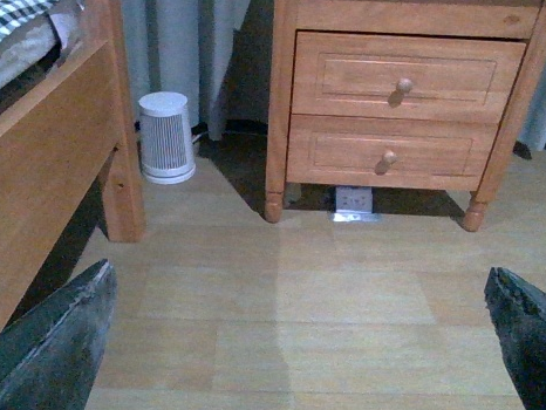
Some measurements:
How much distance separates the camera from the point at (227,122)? approx. 128.4 cm
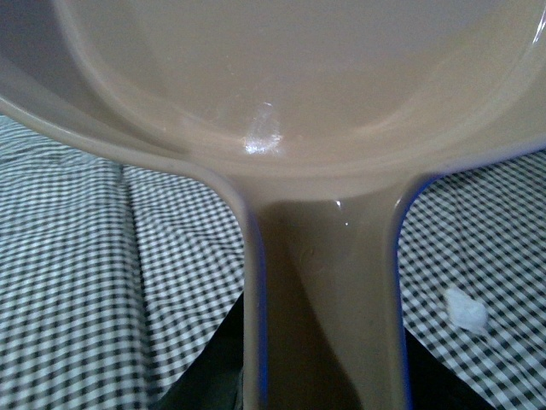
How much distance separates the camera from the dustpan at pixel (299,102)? approx. 13.7 cm
